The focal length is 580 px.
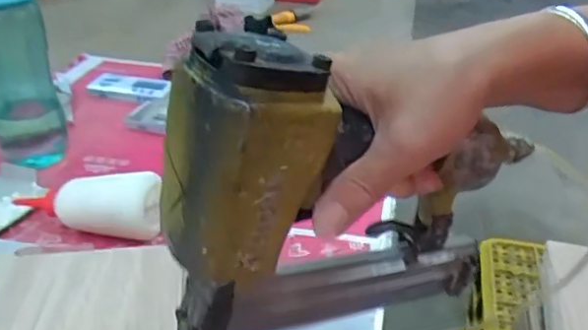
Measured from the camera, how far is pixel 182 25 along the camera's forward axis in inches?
57.16

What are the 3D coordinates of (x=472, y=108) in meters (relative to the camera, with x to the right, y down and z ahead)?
(0.087, -0.027, 0.277)

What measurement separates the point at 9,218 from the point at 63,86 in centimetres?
35.3

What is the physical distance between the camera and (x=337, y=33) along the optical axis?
1.278 metres

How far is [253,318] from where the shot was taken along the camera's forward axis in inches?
11.82

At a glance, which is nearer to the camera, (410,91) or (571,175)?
(410,91)

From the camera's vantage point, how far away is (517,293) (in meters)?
1.069

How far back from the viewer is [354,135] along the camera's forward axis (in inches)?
10.84

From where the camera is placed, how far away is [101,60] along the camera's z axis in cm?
100.1

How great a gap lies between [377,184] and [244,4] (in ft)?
4.205

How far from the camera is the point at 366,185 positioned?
0.269 meters

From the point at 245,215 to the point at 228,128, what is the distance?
4.1 cm

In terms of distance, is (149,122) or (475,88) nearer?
(475,88)

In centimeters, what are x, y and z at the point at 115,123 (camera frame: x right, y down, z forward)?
(-24.4, -5.7, 81.6)

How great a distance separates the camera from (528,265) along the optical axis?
3.692ft

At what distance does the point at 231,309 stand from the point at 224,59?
0.131 meters

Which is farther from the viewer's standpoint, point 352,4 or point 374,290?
point 352,4

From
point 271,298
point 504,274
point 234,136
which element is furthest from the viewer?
point 504,274

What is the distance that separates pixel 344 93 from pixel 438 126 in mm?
48

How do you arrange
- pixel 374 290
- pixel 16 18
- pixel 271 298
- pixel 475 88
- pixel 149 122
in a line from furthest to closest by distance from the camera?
pixel 149 122, pixel 16 18, pixel 374 290, pixel 271 298, pixel 475 88

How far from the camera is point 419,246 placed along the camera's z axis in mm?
362

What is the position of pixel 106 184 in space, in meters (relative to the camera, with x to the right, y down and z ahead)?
(-0.183, 0.019, 0.584)

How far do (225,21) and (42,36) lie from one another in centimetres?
40.0
